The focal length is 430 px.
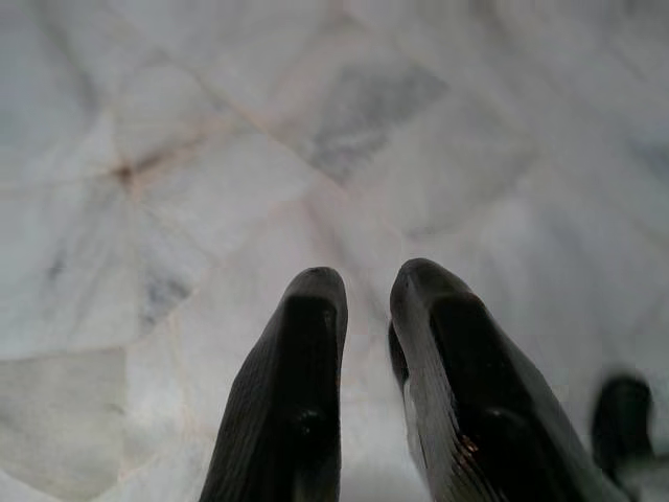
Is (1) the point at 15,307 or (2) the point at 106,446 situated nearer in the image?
(2) the point at 106,446

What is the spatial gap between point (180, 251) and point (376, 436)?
1.526 ft

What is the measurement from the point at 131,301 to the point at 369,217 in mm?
459

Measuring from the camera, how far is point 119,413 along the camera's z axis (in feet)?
2.398

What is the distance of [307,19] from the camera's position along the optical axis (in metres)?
0.813

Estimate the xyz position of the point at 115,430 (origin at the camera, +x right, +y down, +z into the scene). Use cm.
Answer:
(-38.7, 30.8, 72.6)

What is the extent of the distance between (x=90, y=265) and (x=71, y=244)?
0.064 metres

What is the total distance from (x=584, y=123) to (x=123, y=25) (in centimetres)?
94.3

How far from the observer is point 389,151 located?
0.743 meters

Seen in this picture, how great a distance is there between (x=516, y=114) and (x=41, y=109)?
0.956 m

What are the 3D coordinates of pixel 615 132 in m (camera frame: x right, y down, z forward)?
(0.531, -0.231, 0.812)

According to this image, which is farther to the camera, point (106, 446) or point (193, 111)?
point (193, 111)

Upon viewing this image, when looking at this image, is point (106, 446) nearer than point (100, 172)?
Yes

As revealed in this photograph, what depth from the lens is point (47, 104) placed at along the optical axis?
868 mm

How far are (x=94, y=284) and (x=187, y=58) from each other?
477mm

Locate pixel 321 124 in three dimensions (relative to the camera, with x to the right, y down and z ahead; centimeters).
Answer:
(-3.3, -23.1, 77.2)

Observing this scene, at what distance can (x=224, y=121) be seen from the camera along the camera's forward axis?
0.806m

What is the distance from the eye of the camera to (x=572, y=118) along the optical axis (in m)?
0.809

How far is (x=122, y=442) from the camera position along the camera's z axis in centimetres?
72.0

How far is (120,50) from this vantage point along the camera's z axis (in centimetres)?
85.8

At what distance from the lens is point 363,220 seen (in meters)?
0.715
